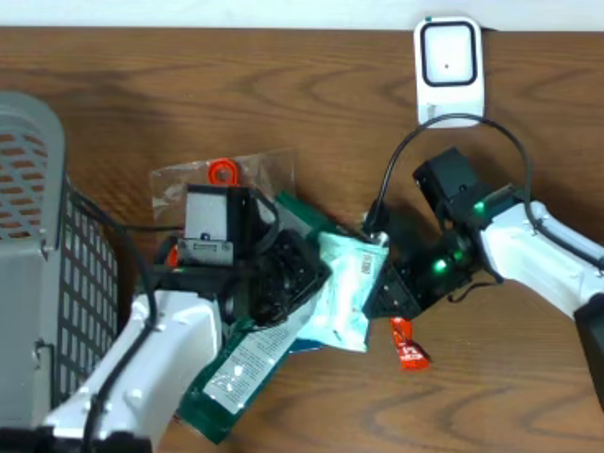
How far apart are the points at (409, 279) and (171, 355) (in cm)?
33.3
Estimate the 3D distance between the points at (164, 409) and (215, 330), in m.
0.098
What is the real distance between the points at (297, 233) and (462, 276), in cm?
18.1
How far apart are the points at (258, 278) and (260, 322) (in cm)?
9.0
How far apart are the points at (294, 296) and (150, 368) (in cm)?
27.8
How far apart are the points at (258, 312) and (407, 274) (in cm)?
16.7
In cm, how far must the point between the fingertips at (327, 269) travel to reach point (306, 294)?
8.5
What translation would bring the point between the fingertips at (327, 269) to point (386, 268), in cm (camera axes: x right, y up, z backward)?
7.2, 0.0, 6.6
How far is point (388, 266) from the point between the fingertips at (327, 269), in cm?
10.0
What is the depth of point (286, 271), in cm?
77.4
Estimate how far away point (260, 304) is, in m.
0.751
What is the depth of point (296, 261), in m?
0.777
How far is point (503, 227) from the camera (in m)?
0.672
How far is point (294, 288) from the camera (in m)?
0.782
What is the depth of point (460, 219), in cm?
71.2
